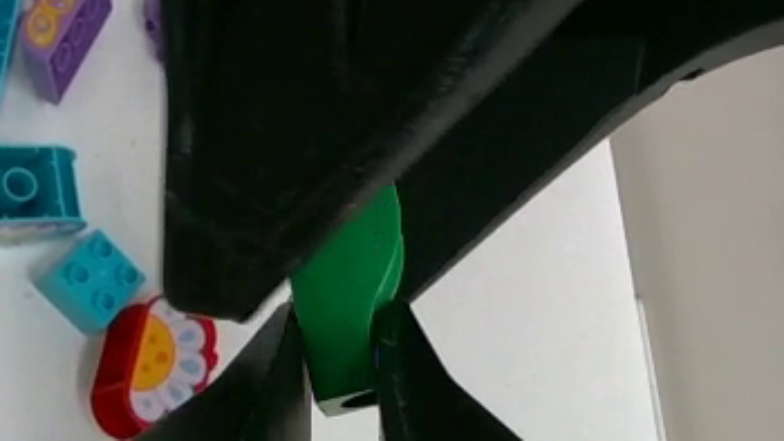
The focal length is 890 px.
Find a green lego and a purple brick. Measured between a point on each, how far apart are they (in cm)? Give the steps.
Green lego: at (352, 276), depth ~ 13.4 cm
Purple brick: at (68, 12), depth ~ 38.4 cm
Offset across the image ~ 16.3 cm
Depth offset = 38.4 - 13.4 = 25.0 cm
Distance = sqrt(offset across the image**2 + depth offset**2) = sqrt(16.3**2 + 25.0**2) = 29.8 cm
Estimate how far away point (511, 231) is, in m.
0.613
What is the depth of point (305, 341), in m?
0.134
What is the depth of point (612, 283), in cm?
68.4
